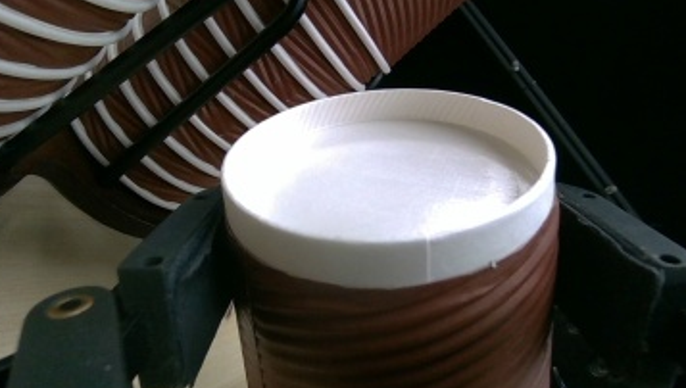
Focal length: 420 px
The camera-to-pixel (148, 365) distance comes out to 7.0 cm.
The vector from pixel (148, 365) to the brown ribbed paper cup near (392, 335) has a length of 4.1 cm.
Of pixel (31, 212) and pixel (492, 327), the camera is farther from pixel (31, 212).
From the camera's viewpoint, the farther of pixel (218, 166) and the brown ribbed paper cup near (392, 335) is pixel (218, 166).
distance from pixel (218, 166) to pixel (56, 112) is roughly 6.6 cm
